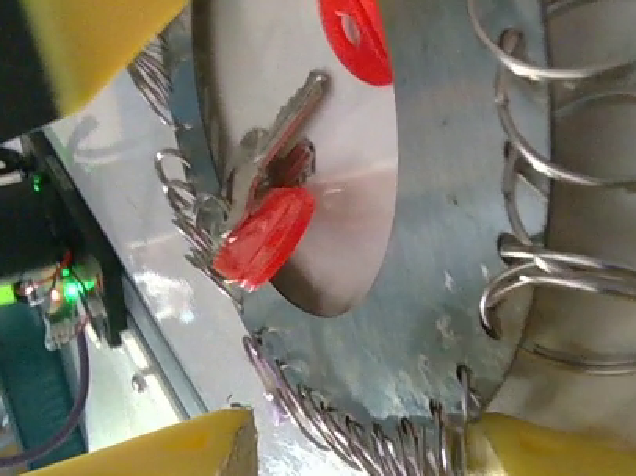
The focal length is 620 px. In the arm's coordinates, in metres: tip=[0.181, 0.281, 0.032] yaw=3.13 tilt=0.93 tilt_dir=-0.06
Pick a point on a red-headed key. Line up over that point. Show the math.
Red-headed key: pixel (267, 232)
Where the gripper would land: (429, 403)
Offset right in the image: about -0.045 m
Offset up in the image: about 0.014 m
Image right, in the arm's axes = (cos(yaw), sin(yaw)) = (cos(3.13), sin(3.13)) = (-1.000, 0.012)
Image up, in the arm's axes = (-sin(yaw), cos(yaw)) = (-0.012, -1.000)
Move = offset right * image right + offset up * image up = -0.045 * (-1.000, 0.012) + 0.014 * (-0.012, -1.000) = (0.045, -0.015) m
Goal = tip + move = (0.181, 0.281) + (0.045, -0.015) = (0.226, 0.266) m
Distance to move = sqrt(0.045^2 + (-0.015)^2) = 0.047 m
Already lined up (within 0.02 m)? 0.047 >= 0.02, so no
